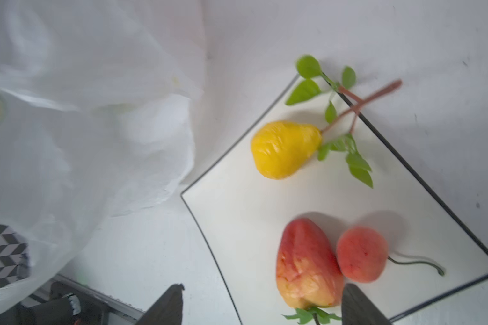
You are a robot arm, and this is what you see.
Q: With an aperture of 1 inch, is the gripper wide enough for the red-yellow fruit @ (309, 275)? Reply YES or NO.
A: NO
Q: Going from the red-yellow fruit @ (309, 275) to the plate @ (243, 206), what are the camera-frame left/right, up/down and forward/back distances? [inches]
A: left 2.0 / up 1.4 / forward 3.2
